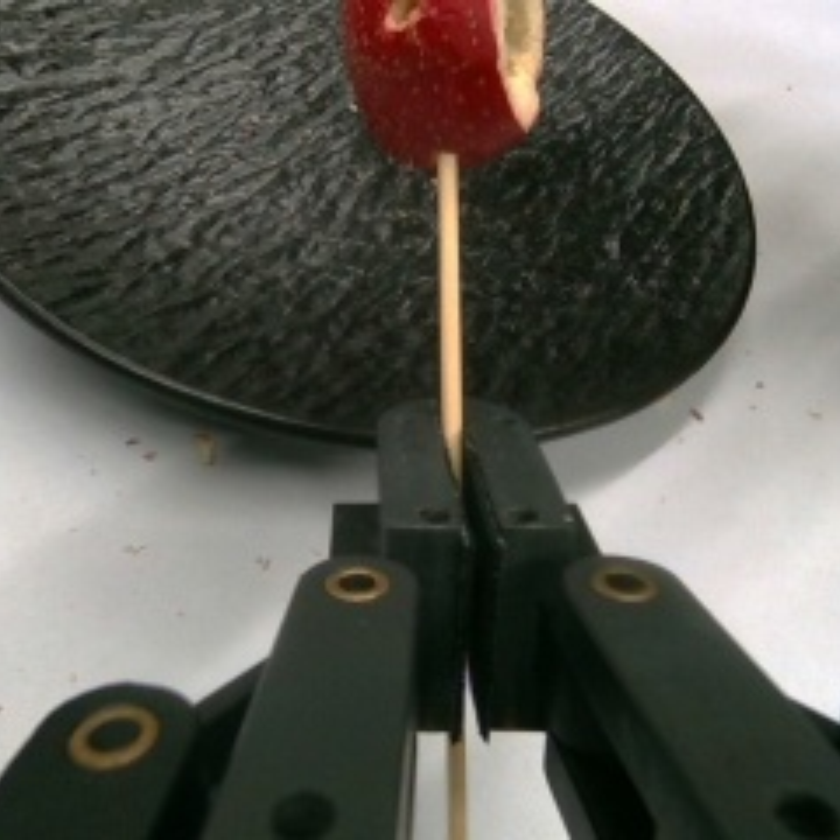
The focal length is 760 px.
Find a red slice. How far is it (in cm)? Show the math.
Location: (442, 54)
Edge pixels: (355, 84), (533, 84)
Apparent size = 533 - 355 = 178 px
True size ~ 2.1 cm
Distance from the camera = focal length * true size / apparent size = 760 * 2.1 / 178 = 9.0 cm
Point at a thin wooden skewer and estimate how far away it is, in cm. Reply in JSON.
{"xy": [456, 743], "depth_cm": 8.7}
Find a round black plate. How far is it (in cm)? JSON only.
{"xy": [159, 183], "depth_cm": 17.5}
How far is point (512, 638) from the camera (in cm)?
7.7
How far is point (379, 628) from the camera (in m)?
0.07
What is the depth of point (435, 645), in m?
0.08
